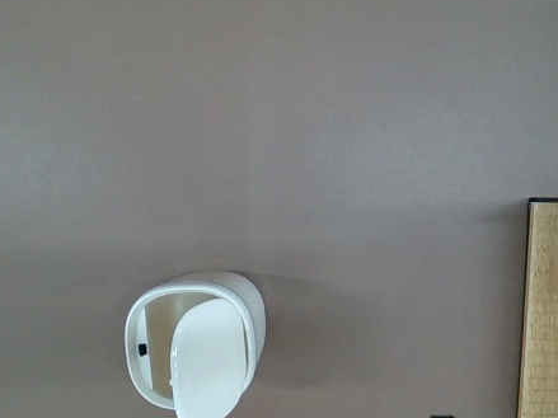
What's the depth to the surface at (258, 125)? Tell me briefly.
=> Its depth is about 0.620 m.
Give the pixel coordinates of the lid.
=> (210, 371)
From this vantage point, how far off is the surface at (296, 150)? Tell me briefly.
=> 0.616 m or so.
